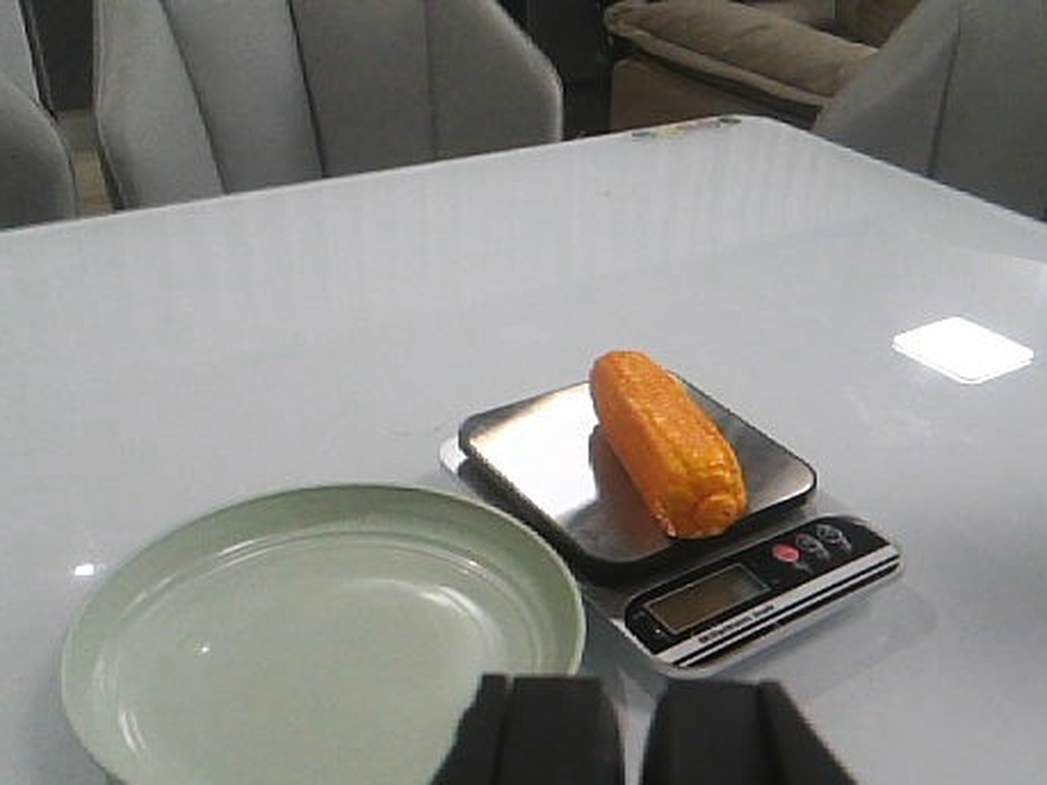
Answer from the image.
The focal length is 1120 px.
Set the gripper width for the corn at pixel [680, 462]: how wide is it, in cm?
Roughly 4.6 cm.

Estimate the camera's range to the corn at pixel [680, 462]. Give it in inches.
Roughly 18.7 in.

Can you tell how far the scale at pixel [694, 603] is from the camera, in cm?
Roughly 47.8 cm.

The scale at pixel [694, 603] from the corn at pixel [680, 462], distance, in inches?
Roughly 2.4 in.

